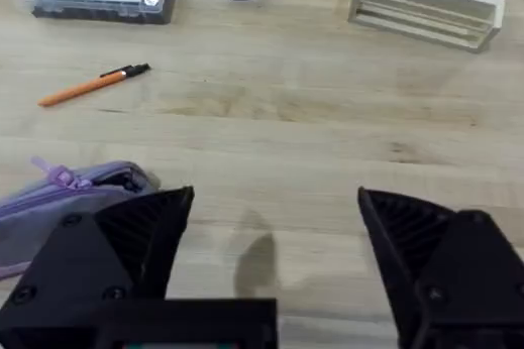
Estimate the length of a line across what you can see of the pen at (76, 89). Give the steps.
Actual span ≈ 14.9 cm
Opposite edges: (37, 104), (149, 64)
Span in the image = √((149 - 37)² + (104 - 64)²) = 119 px
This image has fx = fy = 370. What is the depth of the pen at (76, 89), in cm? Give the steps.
Depth = focal length × actual span / span in the image = 370 × 14.9 / 119 = 46.3 cm
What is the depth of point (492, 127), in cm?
46.2
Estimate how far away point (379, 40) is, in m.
0.506
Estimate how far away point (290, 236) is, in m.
0.422
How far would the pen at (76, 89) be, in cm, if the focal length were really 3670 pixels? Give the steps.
Depth = focal length × actual span / span in the image = 3670 × 14.9 / 119 = 459.5 cm
